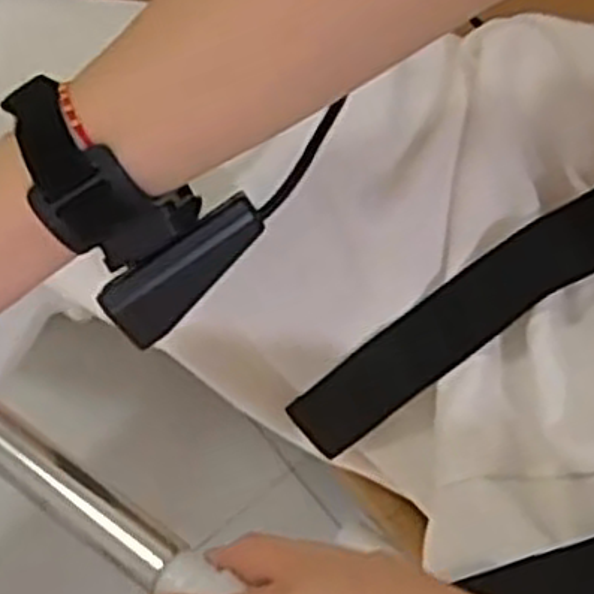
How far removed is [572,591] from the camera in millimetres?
381

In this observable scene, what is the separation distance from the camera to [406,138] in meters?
0.44

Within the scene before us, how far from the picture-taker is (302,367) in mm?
463

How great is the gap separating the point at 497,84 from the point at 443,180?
4.7 cm

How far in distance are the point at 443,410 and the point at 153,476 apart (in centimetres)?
46.9

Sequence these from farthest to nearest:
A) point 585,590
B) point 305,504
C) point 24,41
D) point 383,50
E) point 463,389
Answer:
point 305,504 > point 24,41 > point 463,389 > point 585,590 > point 383,50

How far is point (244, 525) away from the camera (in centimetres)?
82.0

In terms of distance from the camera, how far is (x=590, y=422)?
1.279 ft

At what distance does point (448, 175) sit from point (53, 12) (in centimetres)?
21.1

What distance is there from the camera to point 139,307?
389 millimetres

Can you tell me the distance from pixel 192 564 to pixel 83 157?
0.14m

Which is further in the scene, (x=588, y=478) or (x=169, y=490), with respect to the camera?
(x=169, y=490)

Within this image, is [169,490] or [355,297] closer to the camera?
[355,297]

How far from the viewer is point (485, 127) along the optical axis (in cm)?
43.4

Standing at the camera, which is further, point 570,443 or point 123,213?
point 570,443

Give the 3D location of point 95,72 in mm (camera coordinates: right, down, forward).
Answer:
(-69, -77, 342)

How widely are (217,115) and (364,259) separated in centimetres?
11.8

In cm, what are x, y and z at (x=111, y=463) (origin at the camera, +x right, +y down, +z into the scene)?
(-15.5, 13.8, 84.4)

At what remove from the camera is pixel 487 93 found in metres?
0.43

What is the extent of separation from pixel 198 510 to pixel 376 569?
20.84 inches

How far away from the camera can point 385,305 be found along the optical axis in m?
0.44

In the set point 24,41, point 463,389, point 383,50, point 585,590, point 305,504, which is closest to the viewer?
point 383,50

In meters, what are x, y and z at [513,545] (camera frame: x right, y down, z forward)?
(0.085, 0.097, 0.407)
